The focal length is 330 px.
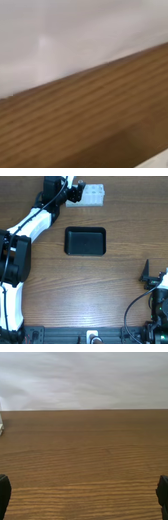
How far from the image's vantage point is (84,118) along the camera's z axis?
29.3 cm

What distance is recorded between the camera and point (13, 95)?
302 mm

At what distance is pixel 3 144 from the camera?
0.265 meters

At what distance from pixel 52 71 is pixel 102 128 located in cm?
7.3

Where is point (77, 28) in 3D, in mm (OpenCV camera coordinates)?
(-6, -49, 288)

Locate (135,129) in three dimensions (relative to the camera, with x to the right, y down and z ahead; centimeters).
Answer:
(4.6, 4.1, 29.1)

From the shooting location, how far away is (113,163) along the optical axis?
0.265m

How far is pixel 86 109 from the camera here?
0.987 ft

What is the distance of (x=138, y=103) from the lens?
0.313 m

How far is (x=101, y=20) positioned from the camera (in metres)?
0.298

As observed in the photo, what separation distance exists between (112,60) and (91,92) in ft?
0.175

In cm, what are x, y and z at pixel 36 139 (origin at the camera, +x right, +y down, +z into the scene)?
(-4.0, 4.7, 27.2)

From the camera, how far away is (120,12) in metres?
0.305

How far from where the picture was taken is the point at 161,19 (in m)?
0.347
